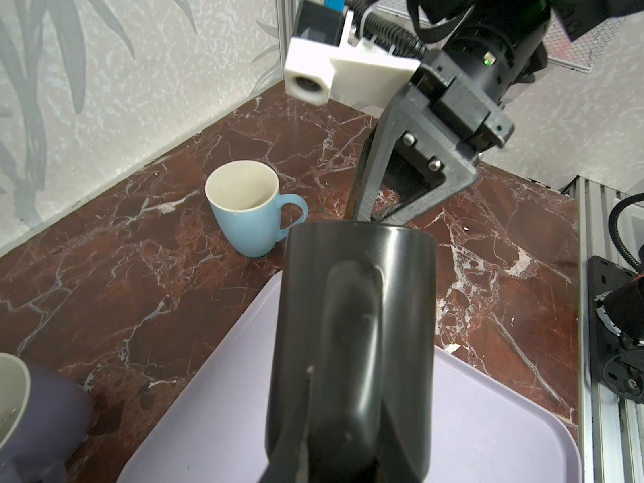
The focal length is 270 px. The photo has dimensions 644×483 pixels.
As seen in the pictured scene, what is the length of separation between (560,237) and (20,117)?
81.5 centimetres

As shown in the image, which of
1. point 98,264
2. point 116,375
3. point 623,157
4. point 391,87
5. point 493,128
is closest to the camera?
point 493,128

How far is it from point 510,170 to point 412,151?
593 mm

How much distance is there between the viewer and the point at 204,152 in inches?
20.50

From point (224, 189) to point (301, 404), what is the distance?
317mm

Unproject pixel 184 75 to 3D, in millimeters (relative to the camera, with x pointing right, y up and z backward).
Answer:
(-258, 296, -534)

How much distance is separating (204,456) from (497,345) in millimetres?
349

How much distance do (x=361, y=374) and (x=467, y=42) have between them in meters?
0.21

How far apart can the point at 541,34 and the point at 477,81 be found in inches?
2.65

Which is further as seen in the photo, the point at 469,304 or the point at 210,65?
the point at 210,65

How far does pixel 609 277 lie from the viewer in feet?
1.25

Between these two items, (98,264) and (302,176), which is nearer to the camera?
(98,264)

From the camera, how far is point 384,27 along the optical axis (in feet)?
0.57

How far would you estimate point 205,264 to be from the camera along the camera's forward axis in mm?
387

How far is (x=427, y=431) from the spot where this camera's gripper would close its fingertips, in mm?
35

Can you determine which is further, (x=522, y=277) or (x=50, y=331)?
(x=522, y=277)

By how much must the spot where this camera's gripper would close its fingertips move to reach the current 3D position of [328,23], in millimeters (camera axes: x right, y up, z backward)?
(-3, 179, -75)

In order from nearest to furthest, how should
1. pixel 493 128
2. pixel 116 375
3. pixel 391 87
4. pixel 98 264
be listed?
pixel 493 128
pixel 391 87
pixel 116 375
pixel 98 264

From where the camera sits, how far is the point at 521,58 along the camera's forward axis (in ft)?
0.57

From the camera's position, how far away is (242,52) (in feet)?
2.04

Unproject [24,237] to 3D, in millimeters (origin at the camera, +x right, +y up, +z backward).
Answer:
(-424, 5, -421)

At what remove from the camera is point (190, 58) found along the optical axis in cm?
53.0

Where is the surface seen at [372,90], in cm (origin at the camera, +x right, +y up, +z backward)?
(3.6, 10.0, -18.9)

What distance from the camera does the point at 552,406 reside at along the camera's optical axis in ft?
0.96

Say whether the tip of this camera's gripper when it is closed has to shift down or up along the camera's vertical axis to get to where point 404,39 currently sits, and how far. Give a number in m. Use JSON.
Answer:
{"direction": "up", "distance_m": 0.170}

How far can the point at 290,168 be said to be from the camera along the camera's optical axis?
0.51m

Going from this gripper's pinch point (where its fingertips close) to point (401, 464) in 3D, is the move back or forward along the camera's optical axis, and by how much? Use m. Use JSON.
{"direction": "back", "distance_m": 0.036}
